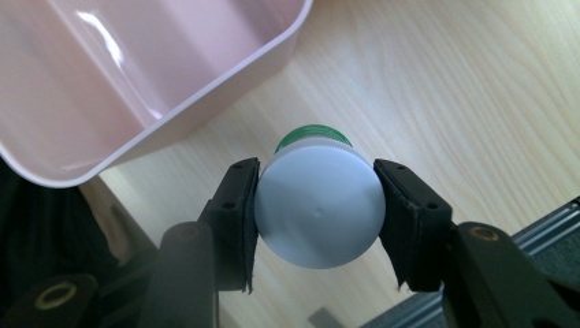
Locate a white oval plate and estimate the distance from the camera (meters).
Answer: There isn't a white oval plate in this view.
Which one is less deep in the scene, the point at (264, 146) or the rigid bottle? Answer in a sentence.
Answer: Of the point at (264, 146) and the rigid bottle, the one in front from the camera's view is the rigid bottle.
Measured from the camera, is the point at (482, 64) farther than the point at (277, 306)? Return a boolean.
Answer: false
